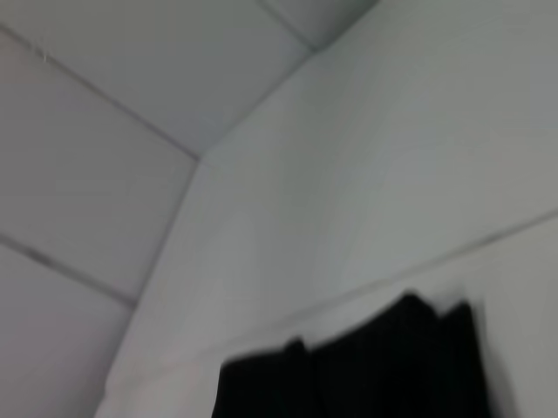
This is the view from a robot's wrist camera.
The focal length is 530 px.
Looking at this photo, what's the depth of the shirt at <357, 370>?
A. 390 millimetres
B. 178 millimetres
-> A.
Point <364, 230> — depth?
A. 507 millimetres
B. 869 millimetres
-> A.
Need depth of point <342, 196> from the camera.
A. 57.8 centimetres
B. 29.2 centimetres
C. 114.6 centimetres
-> A.
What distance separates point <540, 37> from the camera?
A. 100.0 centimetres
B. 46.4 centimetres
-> B.
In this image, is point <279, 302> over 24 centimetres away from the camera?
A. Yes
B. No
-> A.
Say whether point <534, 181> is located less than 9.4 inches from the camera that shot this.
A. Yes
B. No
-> B.
